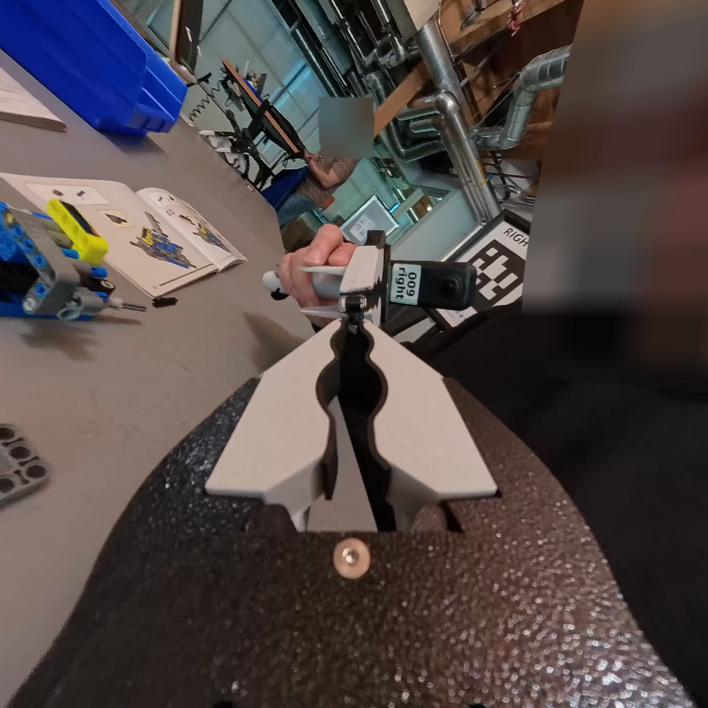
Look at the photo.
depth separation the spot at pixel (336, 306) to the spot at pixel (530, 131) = 2.81 m
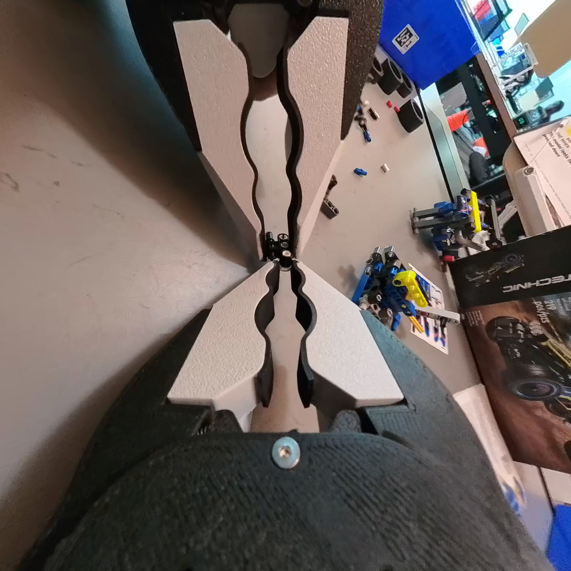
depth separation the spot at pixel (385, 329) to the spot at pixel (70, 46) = 0.03 m
